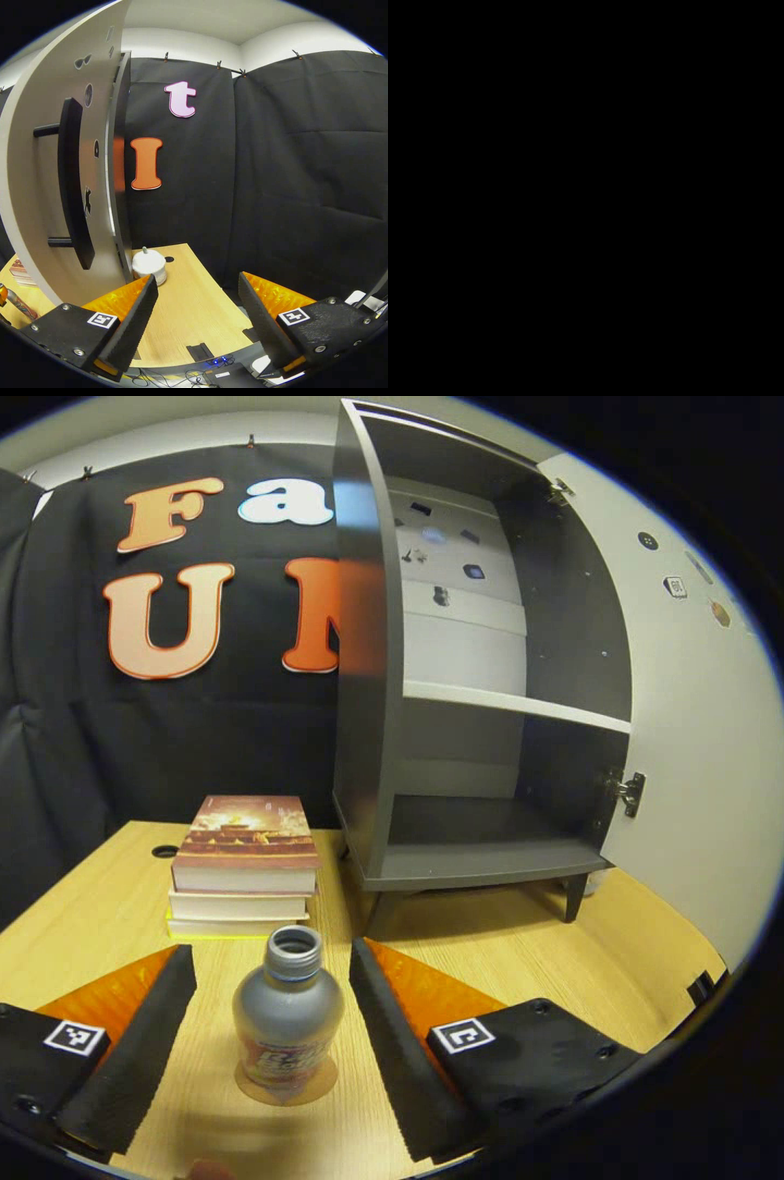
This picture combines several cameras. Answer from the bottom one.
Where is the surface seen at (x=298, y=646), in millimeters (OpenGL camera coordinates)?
(-171, 334, -646)

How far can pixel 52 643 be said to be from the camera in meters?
0.483

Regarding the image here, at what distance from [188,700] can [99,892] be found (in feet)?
1.631

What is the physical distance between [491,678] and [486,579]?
0.748 ft

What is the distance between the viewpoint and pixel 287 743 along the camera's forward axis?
71.2 cm

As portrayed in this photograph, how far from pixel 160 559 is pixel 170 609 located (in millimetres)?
165

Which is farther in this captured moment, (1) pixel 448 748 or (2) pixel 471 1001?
(1) pixel 448 748

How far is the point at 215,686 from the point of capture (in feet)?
2.130

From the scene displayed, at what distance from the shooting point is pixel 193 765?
2.267ft

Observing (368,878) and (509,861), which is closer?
(368,878)

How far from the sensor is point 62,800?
601mm

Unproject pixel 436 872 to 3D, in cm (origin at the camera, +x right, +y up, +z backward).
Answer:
(5.1, -9.8, -35.7)

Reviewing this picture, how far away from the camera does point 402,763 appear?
601mm

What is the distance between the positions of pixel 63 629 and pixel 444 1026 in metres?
1.045

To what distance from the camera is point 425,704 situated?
1.924ft

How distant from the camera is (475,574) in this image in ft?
1.775

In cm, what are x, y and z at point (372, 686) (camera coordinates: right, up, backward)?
(-1.4, 11.3, -33.2)

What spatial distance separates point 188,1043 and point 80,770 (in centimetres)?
82.4

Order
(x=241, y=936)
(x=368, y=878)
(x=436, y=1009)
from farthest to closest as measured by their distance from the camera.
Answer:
(x=241, y=936) → (x=368, y=878) → (x=436, y=1009)

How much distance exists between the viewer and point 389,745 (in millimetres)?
300

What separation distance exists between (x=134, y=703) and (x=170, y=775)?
0.219 m

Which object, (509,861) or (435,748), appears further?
(435,748)

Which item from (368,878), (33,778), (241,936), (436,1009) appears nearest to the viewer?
(436,1009)
